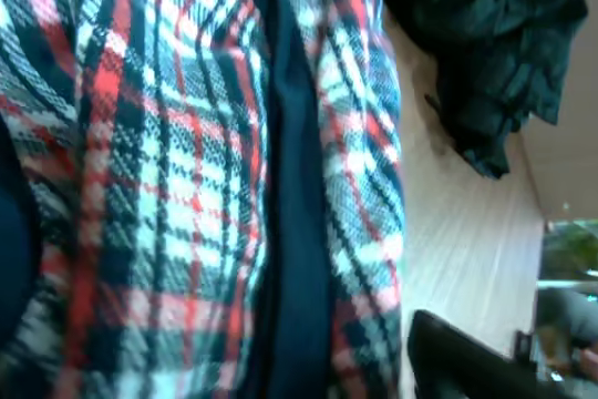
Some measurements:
The gripper should point straight at the black garment located at x=496, y=40. How far must it move in each in-plane direction? 23.4 cm to the right, 6.0 cm up
Does the TCP fall short of the black garment located at x=496, y=40 after 20 cm along its heading? True or false? true
